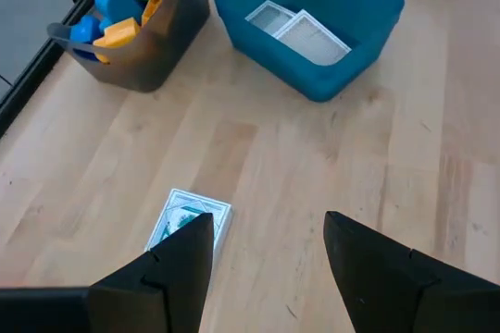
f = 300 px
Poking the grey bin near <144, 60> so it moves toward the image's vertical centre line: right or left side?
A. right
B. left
B. left
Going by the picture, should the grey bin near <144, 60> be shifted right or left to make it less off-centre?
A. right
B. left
A. right
